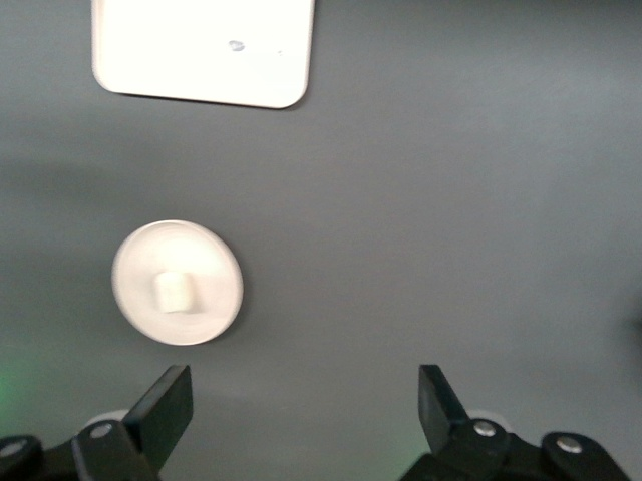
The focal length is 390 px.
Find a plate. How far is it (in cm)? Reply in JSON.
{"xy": [207, 316], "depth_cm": 60.9}
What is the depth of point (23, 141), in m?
0.590
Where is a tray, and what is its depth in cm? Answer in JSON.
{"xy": [201, 50], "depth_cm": 54.5}
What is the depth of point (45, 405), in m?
0.673
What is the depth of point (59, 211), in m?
0.606
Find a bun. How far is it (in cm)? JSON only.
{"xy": [174, 292], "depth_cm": 58.5}
